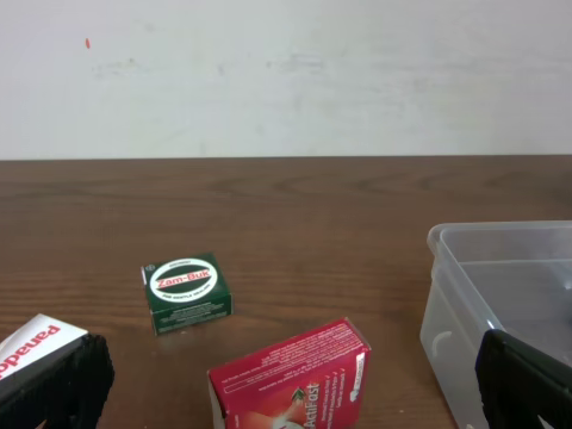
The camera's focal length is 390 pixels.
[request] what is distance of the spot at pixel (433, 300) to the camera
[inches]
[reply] 10.5
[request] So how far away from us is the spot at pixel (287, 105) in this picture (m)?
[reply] 0.579
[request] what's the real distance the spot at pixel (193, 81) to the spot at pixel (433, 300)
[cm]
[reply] 44.6
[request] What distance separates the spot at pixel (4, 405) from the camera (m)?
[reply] 0.062
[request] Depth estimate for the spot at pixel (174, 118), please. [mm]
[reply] 576
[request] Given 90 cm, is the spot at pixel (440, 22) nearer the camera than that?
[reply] yes
